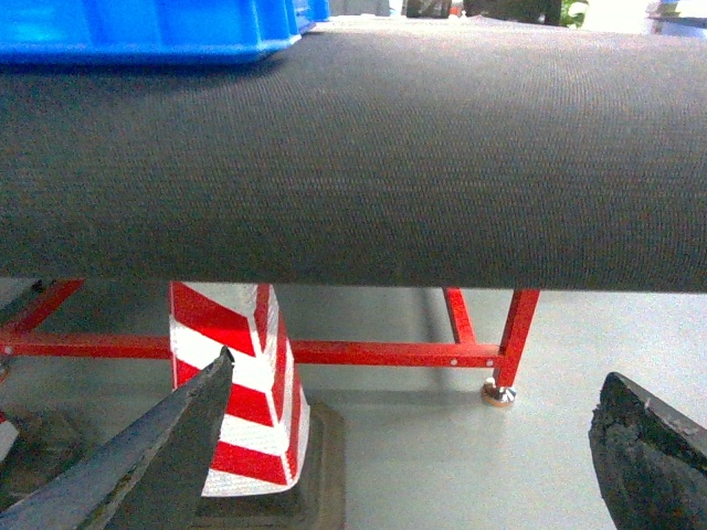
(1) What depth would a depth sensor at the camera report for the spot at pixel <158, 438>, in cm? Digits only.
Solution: 7.4
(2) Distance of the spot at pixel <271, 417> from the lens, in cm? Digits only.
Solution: 68.0
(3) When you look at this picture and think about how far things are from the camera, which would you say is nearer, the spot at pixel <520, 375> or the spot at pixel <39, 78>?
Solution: spot at pixel <39, 78>
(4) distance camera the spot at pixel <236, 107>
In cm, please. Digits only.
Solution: 18.1
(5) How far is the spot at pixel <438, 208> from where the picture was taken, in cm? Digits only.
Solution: 16.5
